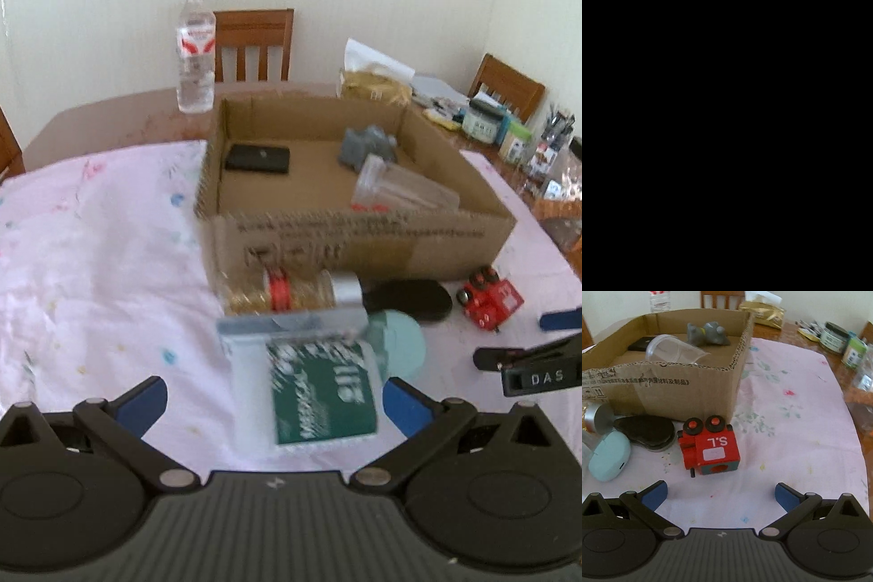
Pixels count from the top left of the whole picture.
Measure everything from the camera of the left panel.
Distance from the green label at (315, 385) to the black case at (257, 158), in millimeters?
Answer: Approximately 260 millimeters
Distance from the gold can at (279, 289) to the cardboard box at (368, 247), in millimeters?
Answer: Approximately 72 millimeters
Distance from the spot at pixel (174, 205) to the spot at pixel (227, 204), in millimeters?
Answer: Approximately 60 millimeters
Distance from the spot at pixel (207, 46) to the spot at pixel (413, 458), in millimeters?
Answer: Approximately 542 millimeters
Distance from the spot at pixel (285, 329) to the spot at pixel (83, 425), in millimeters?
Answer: Approximately 121 millimeters
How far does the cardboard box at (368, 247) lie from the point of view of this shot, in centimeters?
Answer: Approximately 22.7 centimeters
